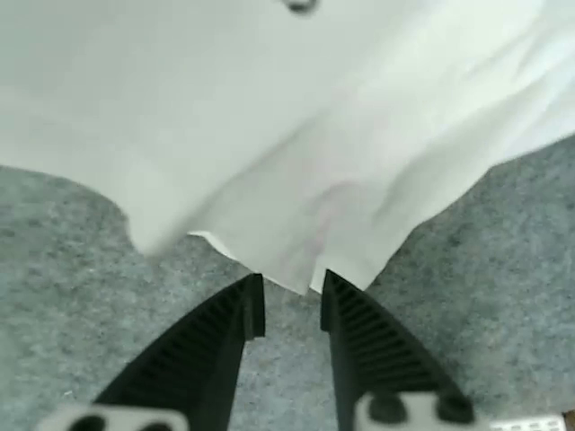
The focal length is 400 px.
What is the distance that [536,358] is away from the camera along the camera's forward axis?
21.0 centimetres

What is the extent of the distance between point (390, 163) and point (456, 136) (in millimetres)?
23

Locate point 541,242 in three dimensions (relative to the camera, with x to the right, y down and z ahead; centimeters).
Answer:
(10.6, 1.1, 16.9)

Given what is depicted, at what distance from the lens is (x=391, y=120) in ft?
0.429

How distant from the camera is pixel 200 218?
0.144 meters

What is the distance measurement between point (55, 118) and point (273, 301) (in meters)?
0.103

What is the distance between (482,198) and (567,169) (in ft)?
0.105

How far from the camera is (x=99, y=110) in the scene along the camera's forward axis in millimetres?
120

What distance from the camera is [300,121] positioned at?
0.129m

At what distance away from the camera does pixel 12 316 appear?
0.159 m

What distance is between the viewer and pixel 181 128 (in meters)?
0.126

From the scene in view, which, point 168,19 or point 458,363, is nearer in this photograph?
point 168,19

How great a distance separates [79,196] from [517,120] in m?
0.147

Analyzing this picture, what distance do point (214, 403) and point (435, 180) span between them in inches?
4.09

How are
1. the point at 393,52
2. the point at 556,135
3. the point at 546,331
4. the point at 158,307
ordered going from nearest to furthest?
the point at 393,52 < the point at 556,135 < the point at 158,307 < the point at 546,331

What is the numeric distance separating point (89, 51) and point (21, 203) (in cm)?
5.7

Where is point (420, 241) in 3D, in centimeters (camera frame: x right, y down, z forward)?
(5.3, 1.0, 16.0)

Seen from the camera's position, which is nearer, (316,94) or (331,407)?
(316,94)

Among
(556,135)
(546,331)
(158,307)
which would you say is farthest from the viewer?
(546,331)

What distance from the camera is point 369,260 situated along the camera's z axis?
0.161 m

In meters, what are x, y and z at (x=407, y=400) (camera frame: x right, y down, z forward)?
(0.022, 0.034, 0.075)

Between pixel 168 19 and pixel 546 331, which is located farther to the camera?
pixel 546 331

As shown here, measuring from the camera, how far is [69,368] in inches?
6.99
